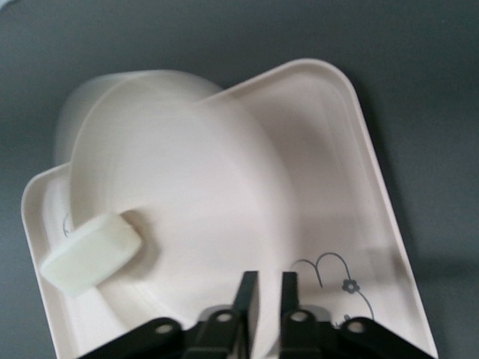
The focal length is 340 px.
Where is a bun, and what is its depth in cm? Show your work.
Location: (91, 253)
Endpoints: (51, 283), (129, 224)
Apparent size = √((129 - 51)² + (283 - 224)²) = 98 px
True size ≈ 7.2 cm
Depth = focal length · true size / apparent size = 340 · 7.2 / 98 = 25.0 cm
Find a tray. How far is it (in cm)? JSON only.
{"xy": [370, 193], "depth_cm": 21.5}
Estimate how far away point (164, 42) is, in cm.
26.4
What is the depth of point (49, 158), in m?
0.309
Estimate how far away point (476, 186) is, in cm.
19.9
